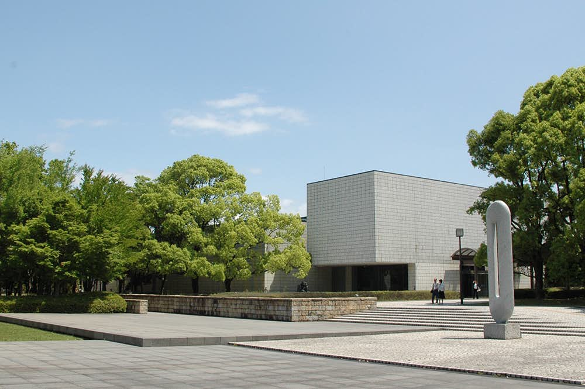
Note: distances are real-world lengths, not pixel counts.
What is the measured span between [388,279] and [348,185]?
8.52m

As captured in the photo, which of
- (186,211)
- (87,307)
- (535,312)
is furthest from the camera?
(186,211)

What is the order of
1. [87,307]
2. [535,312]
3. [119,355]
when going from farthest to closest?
[87,307]
[535,312]
[119,355]

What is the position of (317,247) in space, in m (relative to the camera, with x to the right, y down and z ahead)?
(2.11, 4.51, 47.78)

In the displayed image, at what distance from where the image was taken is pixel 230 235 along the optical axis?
1587 inches

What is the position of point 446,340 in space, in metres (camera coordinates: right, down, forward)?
(4.32, 4.09, 15.81)

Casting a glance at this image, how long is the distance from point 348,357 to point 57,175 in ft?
116

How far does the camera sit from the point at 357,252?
44562 millimetres

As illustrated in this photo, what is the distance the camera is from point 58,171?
42500mm

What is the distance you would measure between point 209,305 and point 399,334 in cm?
1199

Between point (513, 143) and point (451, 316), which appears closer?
point (451, 316)

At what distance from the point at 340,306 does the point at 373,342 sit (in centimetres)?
958

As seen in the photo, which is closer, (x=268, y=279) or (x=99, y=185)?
(x=99, y=185)

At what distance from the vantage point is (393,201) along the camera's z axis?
4478 cm

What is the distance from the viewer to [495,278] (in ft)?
52.7

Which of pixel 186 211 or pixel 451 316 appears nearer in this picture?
pixel 451 316

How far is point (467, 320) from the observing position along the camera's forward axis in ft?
69.4

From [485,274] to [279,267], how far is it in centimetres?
1744

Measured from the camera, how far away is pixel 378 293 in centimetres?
3775

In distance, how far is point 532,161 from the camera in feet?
99.3

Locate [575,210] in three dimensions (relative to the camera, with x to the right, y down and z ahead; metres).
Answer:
(13.19, 0.73, 26.23)

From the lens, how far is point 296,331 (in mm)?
17297

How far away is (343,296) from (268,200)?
11.5m
